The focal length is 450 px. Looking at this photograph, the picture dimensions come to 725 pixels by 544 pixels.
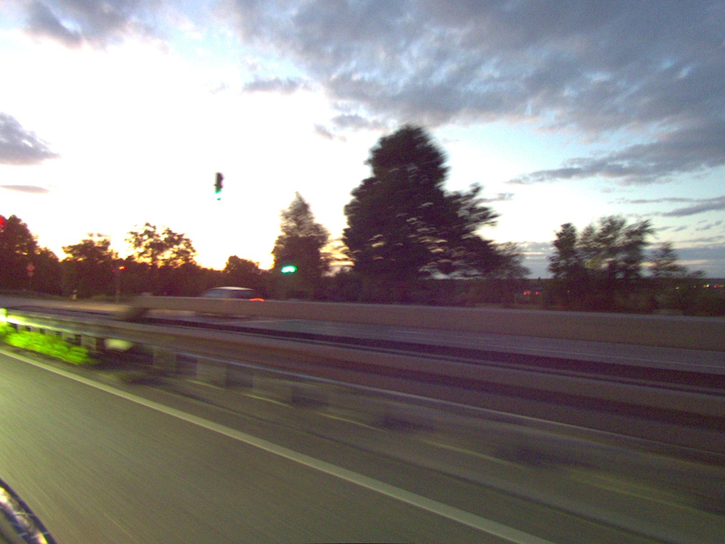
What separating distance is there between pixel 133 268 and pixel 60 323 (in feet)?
210

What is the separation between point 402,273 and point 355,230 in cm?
395

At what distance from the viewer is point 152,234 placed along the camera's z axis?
69183mm

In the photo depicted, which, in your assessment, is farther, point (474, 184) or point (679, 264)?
point (679, 264)

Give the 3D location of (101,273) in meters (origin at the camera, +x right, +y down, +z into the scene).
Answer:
(-27.40, 0.09, 47.38)

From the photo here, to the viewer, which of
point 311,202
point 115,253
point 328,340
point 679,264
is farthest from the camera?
point 679,264

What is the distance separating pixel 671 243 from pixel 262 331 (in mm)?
69040

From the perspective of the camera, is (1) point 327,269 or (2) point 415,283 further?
(1) point 327,269

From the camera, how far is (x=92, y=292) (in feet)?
156

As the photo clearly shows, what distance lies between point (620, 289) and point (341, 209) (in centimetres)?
4954

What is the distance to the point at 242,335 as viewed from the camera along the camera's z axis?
12.9 m

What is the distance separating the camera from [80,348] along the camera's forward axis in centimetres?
926

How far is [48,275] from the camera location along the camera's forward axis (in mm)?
76714

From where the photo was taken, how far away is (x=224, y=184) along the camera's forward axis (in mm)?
20762

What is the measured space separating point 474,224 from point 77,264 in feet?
138

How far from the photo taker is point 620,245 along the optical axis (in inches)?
2601

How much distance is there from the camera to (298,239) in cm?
2989

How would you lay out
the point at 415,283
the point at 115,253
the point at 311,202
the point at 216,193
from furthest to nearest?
1. the point at 115,253
2. the point at 311,202
3. the point at 415,283
4. the point at 216,193

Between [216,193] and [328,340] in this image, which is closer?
[328,340]

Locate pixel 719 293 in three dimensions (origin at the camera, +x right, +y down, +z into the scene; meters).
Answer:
(49.11, 2.79, 62.26)

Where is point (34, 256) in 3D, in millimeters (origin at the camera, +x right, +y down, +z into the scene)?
(-55015, -2542, 75789)

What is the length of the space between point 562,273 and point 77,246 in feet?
215

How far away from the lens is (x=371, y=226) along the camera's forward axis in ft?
84.1
